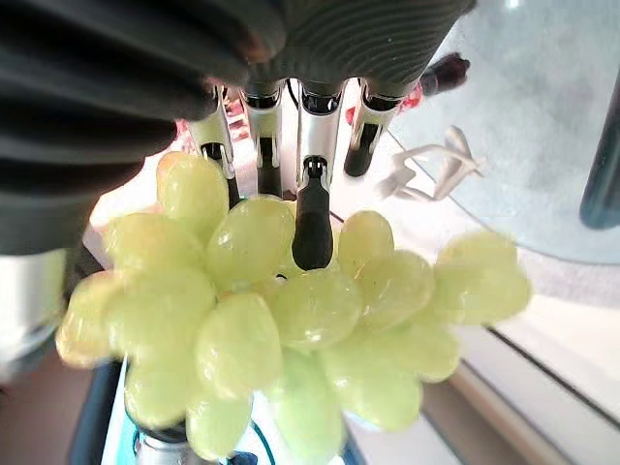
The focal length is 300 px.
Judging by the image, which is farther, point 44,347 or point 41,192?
point 44,347

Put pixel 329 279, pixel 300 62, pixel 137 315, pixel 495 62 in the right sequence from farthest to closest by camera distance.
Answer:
1. pixel 495 62
2. pixel 300 62
3. pixel 329 279
4. pixel 137 315

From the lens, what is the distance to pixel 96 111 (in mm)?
63

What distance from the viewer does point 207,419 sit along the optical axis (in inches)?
3.66

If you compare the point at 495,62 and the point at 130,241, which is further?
the point at 495,62

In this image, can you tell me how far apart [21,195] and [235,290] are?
6.2 centimetres

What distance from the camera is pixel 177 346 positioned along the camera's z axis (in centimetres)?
6.7

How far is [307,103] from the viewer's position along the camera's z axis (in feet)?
0.47

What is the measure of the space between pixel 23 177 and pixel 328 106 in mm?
116

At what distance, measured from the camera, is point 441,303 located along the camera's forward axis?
0.07 m

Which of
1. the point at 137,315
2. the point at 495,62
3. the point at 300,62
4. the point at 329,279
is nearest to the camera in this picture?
the point at 137,315

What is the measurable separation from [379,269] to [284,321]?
1.25 inches

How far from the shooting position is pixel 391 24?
0.10 meters

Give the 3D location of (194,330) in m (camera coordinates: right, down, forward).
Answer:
(-0.022, 0.019, 0.068)

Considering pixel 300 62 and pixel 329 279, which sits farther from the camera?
pixel 300 62

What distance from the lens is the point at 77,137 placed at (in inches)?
2.78

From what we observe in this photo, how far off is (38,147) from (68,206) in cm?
1.8

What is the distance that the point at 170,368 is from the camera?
6.8 cm

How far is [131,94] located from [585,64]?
2.417 ft

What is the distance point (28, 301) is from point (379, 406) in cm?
11.9

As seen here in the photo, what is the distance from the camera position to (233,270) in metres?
0.09

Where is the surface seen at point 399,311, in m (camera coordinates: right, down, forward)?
(0.026, 0.016, 0.077)

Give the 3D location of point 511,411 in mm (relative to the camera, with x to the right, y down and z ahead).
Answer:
(824, 631, 1173)
